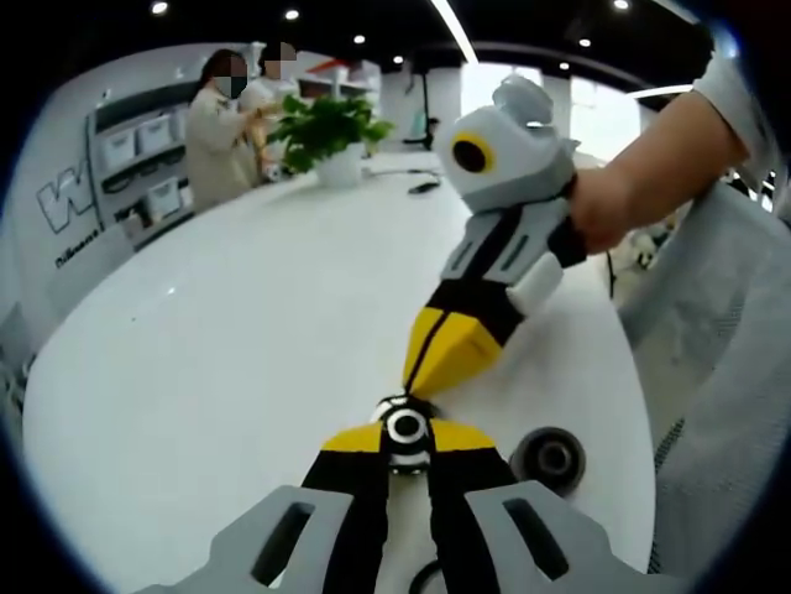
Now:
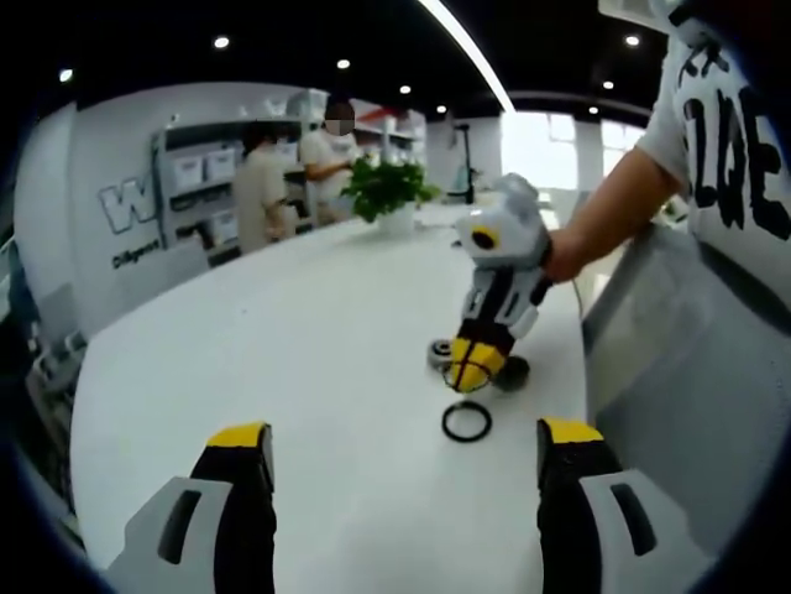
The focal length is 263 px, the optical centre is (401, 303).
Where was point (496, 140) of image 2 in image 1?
[456, 92]
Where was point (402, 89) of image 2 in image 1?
[355, 39]
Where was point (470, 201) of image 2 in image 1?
[428, 148]
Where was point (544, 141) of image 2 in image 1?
hidden
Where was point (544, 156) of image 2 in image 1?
hidden
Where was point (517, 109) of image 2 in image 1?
[480, 60]
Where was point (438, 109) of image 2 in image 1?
[394, 60]
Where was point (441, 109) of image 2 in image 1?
[398, 60]
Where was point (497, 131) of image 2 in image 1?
[458, 83]
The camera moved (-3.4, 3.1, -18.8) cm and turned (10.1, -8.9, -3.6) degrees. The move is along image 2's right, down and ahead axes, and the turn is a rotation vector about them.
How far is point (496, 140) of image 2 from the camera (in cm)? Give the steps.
Match in image 1: (456, 92)
Lens distortion: too large to triangulate
Depth by eye: about 401.7 cm
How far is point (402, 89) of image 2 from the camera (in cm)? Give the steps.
Match in image 1: (355, 39)
Lens distortion: too large to triangulate
Depth by eye: about 354.1 cm
